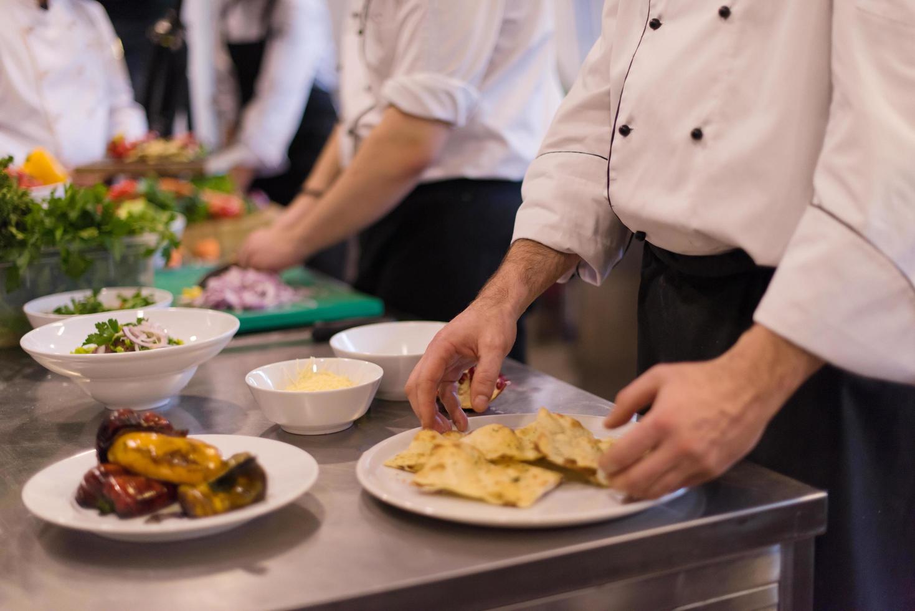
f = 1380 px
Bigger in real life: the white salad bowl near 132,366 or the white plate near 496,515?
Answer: The white plate
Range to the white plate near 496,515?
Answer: About 1.14 m
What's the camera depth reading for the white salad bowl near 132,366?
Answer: About 1.46 m
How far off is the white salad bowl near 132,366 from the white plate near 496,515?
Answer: About 0.50 m
